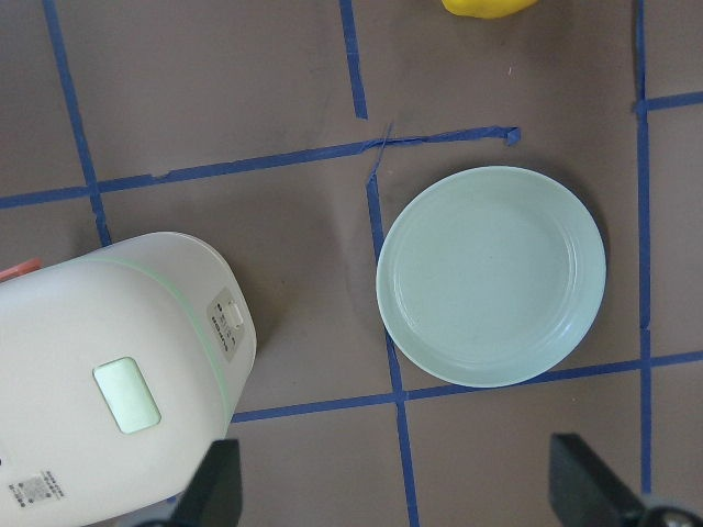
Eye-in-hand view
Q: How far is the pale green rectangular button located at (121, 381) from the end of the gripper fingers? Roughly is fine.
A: 8 inches.
